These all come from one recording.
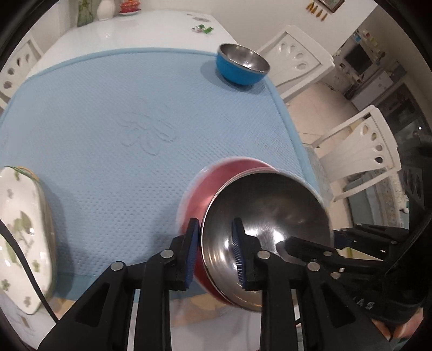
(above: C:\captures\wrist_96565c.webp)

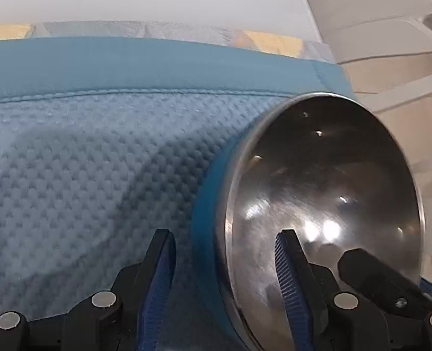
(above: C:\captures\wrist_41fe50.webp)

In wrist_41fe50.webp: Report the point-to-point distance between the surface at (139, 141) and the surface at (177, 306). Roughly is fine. Just about 81 millimeters.
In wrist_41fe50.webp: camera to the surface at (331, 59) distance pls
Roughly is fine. Depth: 241 millimeters.
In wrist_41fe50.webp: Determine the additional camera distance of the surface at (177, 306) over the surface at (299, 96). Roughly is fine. Around 27 millimeters, I think.
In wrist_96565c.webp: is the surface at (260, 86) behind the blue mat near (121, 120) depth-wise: Yes
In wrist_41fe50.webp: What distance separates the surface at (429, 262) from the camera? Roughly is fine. Estimated at 1651 millimeters.
